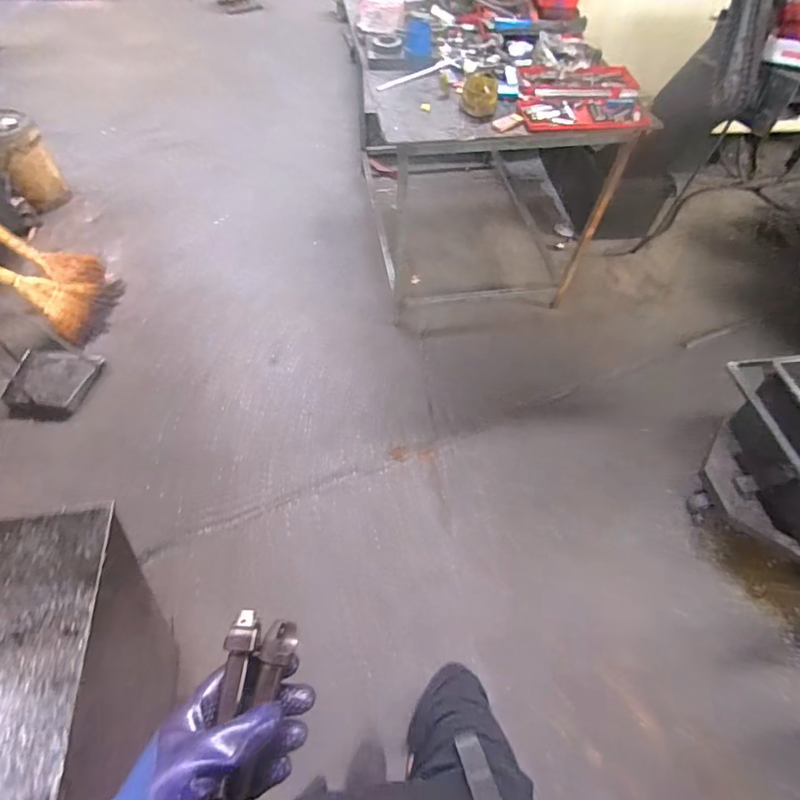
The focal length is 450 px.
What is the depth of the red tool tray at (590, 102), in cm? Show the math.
Opposite edges: (515, 103), (641, 98)
Physical size ~ 38.0 cm
Size in the image = sqrt((641 - 515)**2 + (103 - 98)**2) = 126 px
Depth = focal length * physical size / size in the image = 450 * 38.0 / 126 = 135.7 cm
